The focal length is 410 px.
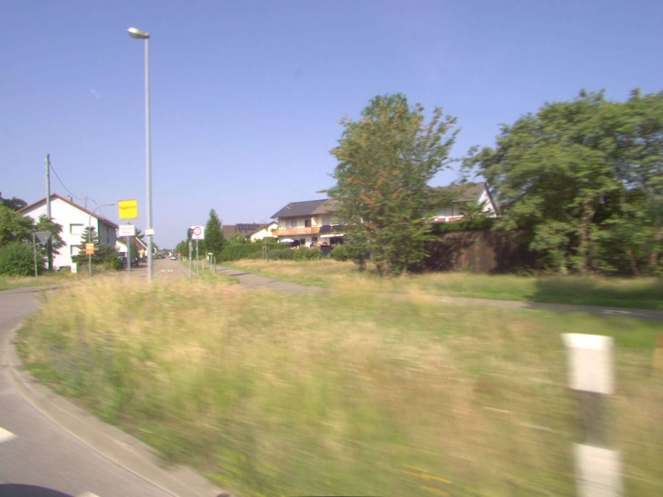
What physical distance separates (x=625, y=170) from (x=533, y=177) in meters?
2.98

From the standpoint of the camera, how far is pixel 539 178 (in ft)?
55.2

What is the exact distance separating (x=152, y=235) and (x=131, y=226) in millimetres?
1033

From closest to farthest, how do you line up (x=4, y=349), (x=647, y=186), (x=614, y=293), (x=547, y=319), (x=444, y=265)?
(x=4, y=349) → (x=547, y=319) → (x=614, y=293) → (x=647, y=186) → (x=444, y=265)

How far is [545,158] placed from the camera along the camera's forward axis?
595 inches

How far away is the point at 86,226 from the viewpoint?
159 feet

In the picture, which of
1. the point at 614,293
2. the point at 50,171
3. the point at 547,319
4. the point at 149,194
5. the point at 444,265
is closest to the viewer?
the point at 547,319

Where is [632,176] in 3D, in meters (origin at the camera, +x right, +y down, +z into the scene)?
(10.76, -2.47, 14.48)

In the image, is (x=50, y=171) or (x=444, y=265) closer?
(x=444, y=265)

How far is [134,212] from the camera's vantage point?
14.0 metres

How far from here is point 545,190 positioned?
15.3 metres

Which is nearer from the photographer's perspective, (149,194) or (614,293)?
(614,293)

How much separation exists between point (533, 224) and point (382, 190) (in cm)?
680

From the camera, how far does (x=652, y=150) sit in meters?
16.8

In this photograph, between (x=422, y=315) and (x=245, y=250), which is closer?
(x=422, y=315)

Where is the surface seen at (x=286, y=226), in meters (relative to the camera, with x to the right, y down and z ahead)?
(-7.25, -3.47, 66.21)

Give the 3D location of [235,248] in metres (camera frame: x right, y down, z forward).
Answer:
(-14.40, -0.02, 61.02)

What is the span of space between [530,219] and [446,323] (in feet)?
41.8

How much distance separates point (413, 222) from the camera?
56.3 feet

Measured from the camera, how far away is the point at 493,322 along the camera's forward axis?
6502mm

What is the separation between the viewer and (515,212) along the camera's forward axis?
15.8 m

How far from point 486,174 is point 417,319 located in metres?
13.1

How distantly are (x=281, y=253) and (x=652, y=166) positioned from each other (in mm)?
41438
